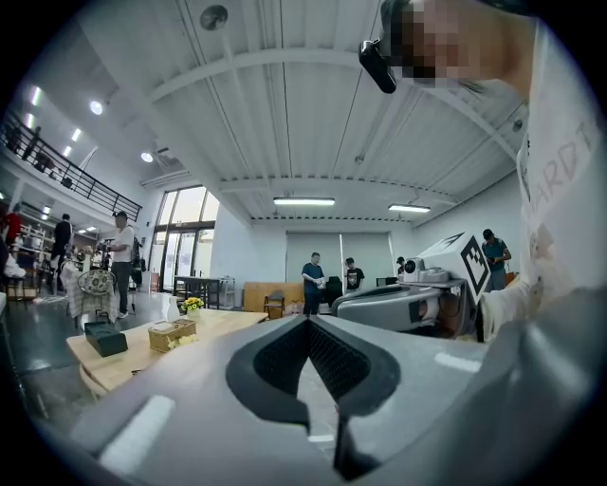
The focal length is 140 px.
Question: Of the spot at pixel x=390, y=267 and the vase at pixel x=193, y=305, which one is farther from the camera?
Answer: the spot at pixel x=390, y=267

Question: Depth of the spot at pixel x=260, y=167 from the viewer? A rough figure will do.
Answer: roughly 2.2 meters

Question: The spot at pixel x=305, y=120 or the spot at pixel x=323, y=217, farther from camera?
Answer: the spot at pixel x=323, y=217

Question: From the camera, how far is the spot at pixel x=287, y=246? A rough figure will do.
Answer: roughly 4.4 meters

